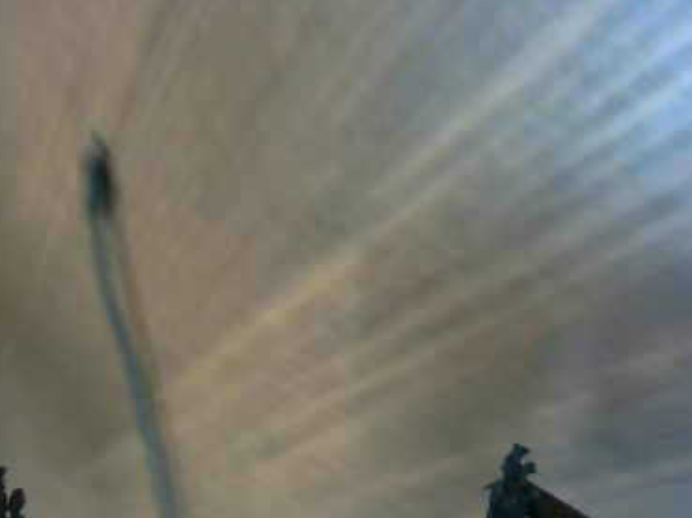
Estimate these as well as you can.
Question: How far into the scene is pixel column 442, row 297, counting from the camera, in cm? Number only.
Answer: 16.5

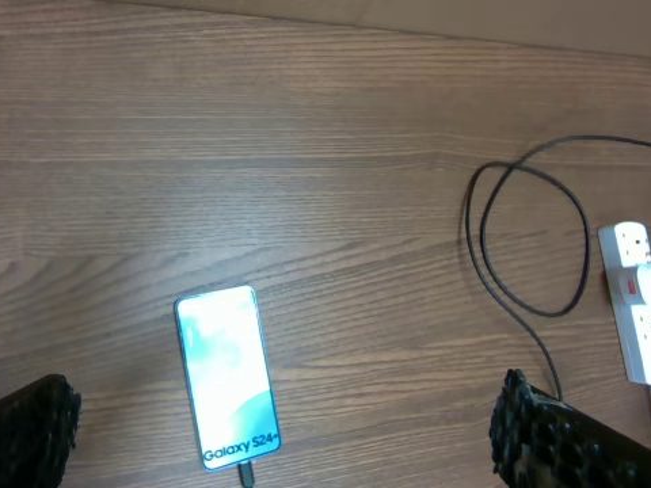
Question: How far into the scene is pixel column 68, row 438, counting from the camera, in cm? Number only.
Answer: 9.1

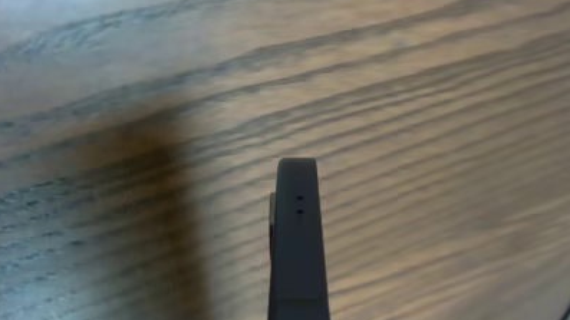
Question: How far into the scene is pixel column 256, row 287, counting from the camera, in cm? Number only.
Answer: 17.7

